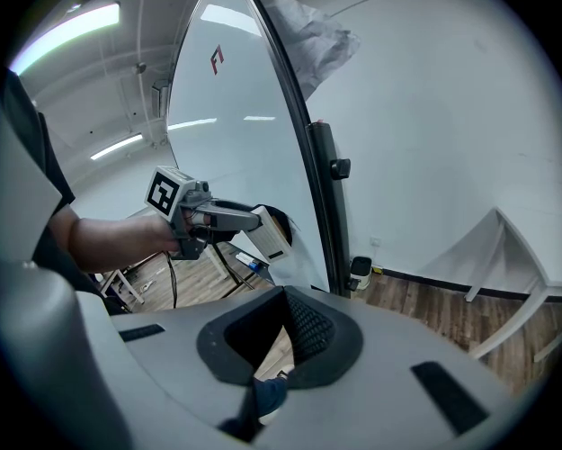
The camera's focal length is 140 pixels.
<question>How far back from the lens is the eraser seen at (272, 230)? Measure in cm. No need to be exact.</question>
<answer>About 24 cm from the camera.</answer>
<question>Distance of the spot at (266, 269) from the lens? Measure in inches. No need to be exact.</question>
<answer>It's roughly 17 in from the lens.</answer>
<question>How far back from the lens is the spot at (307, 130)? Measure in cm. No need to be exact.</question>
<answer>Roughly 13 cm.</answer>
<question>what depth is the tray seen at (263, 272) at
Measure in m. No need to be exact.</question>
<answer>Maybe 0.42 m.</answer>
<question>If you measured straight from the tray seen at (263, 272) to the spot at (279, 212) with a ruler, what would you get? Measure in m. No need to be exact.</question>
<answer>The distance is about 0.25 m.</answer>
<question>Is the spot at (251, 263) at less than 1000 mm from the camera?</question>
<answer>yes</answer>
